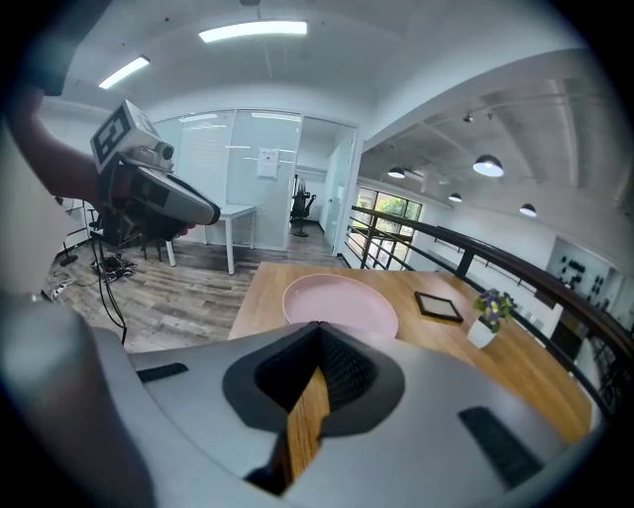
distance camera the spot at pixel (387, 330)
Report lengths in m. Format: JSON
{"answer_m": 0.27}
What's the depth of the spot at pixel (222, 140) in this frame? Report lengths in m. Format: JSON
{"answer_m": 1.86}
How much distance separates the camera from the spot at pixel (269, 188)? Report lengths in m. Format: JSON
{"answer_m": 2.29}
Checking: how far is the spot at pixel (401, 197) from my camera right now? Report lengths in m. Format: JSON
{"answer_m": 5.03}
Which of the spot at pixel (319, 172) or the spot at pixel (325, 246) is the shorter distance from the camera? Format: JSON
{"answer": "spot at pixel (325, 246)"}
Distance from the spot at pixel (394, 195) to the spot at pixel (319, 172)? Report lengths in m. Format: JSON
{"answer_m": 2.93}
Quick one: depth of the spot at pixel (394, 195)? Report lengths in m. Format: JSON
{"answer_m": 5.06}
